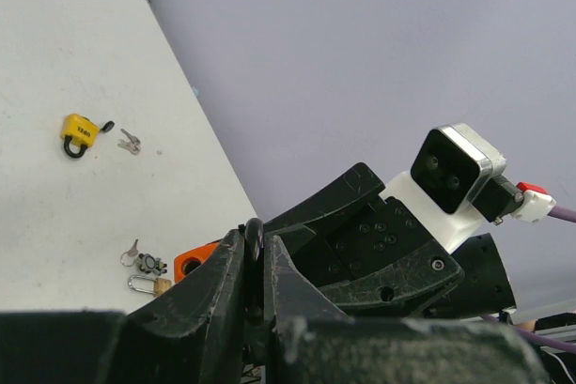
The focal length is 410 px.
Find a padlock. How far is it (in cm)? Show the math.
Pixel: (80, 130)
Edges: (68, 115), (93, 142)
Span in pixels = √((93 − 68)² + (142 − 115)²) = 37 px
Physical span ≈ 5.3 cm
Distance from the camera = focal length × physical span / span in pixels = 410 × 5.3 / 37 = 58.7 cm
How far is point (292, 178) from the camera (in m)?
0.910
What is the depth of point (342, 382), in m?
0.030
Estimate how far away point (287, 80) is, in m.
0.851
